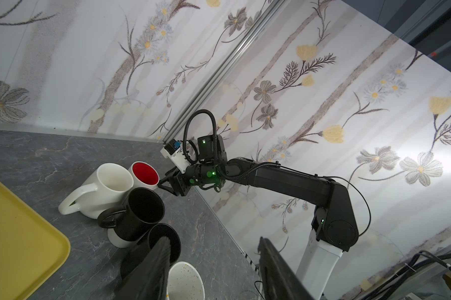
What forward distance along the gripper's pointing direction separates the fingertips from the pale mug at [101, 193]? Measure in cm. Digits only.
20.6
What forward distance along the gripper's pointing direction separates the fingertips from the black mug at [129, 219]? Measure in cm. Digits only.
17.6
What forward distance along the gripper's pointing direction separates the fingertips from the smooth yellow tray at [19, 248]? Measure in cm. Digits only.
10.8
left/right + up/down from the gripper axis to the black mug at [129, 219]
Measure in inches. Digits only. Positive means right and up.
(-6.6, -7.0)
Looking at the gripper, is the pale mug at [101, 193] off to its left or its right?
left
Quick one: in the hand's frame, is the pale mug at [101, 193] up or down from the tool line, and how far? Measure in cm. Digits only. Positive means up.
-14.0
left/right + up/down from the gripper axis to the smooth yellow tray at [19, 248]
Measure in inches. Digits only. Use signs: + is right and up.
(-11.8, -6.1)
